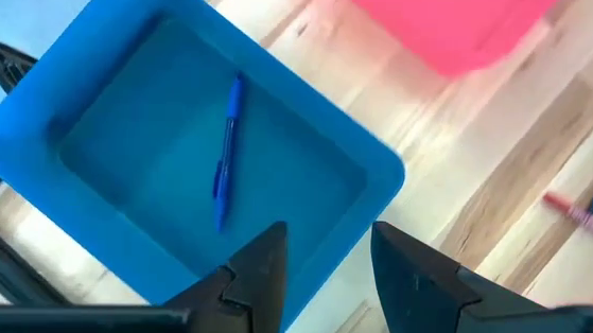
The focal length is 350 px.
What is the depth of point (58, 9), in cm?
31.4
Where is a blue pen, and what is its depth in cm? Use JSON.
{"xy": [227, 150], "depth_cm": 29.8}
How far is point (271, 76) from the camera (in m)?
0.281
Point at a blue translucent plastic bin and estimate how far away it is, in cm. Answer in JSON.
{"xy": [57, 102], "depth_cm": 27.7}
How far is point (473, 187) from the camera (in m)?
0.303
